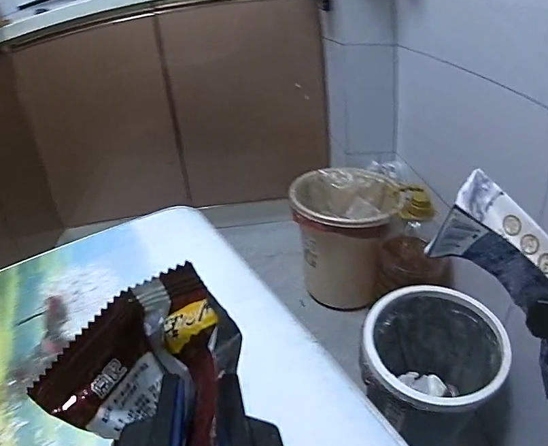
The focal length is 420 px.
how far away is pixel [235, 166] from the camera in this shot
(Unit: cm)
about 127.7 centimetres
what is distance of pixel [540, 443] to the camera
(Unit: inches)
about 20.4 inches
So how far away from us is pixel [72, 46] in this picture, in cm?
about 101.0 centimetres
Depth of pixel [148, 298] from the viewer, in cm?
about 12.0 centimetres
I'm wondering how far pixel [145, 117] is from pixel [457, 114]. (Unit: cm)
about 83.7 centimetres
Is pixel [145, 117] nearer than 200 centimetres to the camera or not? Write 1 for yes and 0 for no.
1
